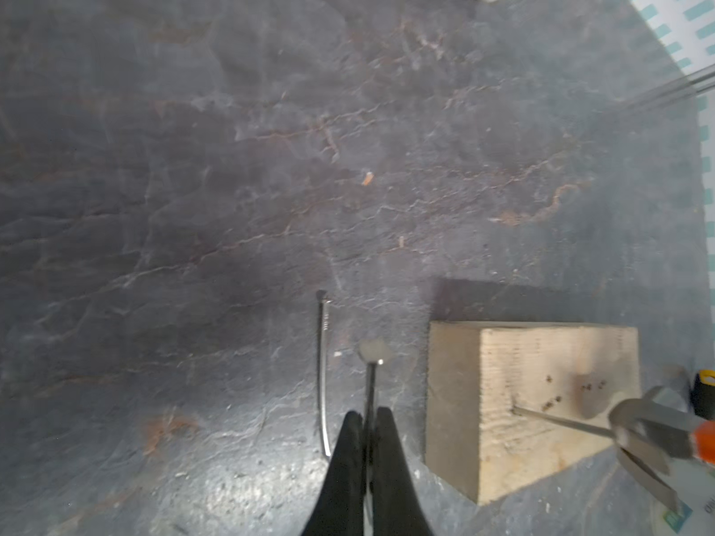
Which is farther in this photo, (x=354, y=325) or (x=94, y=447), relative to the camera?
(x=354, y=325)

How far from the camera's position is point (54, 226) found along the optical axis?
105mm

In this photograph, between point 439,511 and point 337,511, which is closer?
point 337,511

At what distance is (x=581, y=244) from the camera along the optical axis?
286 mm

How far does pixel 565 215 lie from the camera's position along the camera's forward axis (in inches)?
10.79

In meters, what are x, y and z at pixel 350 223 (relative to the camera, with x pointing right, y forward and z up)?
(-0.003, 0.161, 0.023)

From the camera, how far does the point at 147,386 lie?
0.379ft

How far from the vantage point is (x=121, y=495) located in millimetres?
111

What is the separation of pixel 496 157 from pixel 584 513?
0.982ft

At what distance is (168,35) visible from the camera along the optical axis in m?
0.123

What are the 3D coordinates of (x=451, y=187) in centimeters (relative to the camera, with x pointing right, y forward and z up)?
(6.4, 20.0, 5.1)

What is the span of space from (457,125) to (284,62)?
0.400 ft

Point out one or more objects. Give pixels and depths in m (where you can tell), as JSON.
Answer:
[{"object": "driven nail", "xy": [560, 420], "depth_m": 0.177}, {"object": "loose nail", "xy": [370, 381]}]

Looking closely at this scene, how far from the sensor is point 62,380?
104 mm

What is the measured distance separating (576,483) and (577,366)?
13.9cm

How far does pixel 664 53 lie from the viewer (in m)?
0.457

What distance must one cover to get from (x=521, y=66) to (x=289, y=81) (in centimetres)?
21.7

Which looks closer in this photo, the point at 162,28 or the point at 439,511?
the point at 162,28
